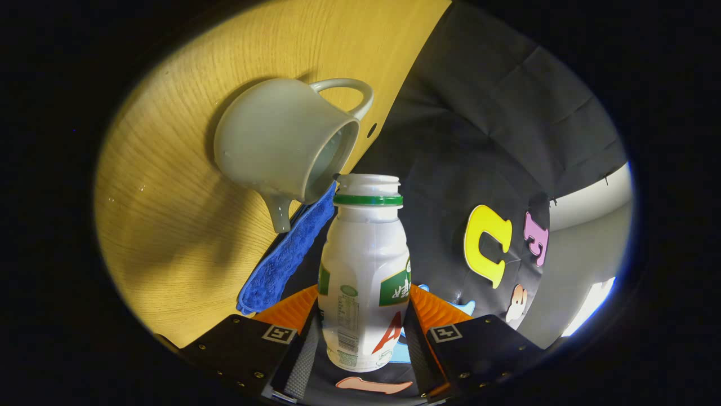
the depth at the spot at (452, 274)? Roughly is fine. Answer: ~0.48 m
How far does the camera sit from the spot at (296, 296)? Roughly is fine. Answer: ~0.11 m
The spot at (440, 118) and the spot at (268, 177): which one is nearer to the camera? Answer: the spot at (268, 177)
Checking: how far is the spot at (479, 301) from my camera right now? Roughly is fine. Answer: ~0.47 m
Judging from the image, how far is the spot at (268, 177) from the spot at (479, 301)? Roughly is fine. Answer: ~0.75 m
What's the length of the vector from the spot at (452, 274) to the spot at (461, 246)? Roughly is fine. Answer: ~0.11 m
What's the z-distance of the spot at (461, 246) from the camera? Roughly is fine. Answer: ~0.52 m
